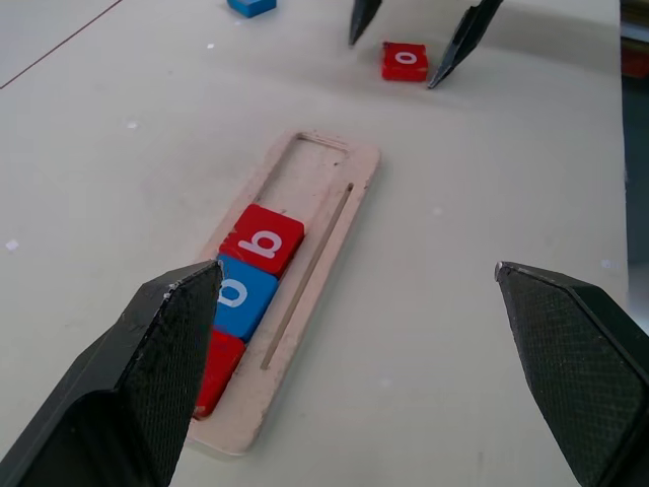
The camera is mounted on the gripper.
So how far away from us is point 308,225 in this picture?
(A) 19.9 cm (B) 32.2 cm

(A)

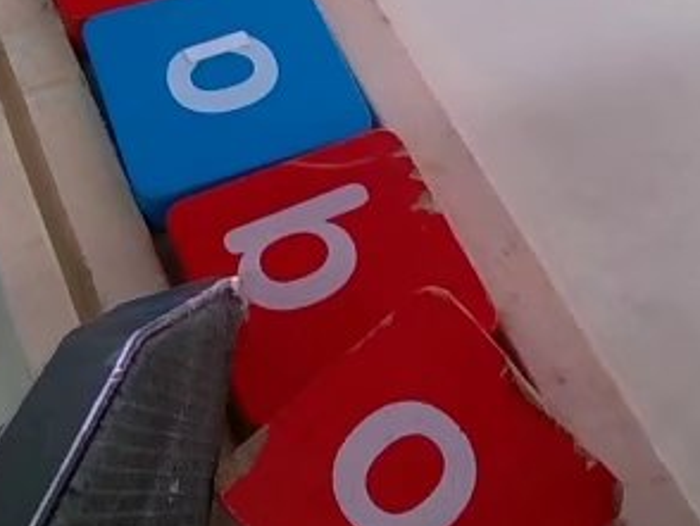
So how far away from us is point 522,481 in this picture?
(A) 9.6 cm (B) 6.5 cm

(A)

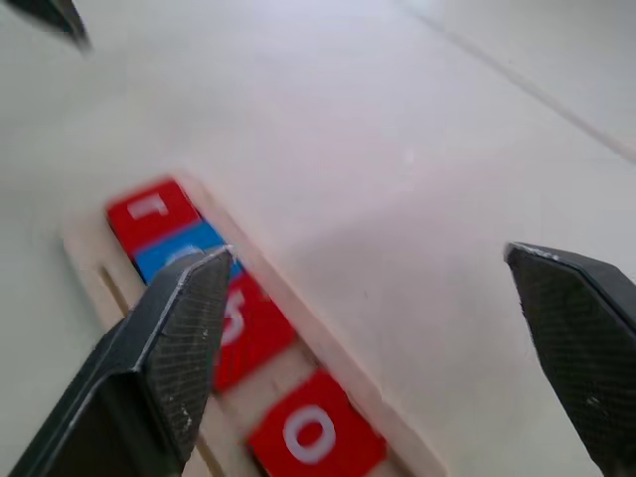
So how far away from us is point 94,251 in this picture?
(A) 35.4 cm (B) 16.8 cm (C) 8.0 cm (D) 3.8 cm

(B)

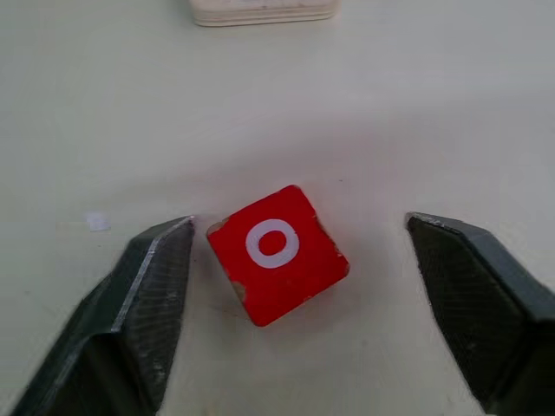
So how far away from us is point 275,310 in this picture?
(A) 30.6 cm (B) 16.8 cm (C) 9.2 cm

(C)

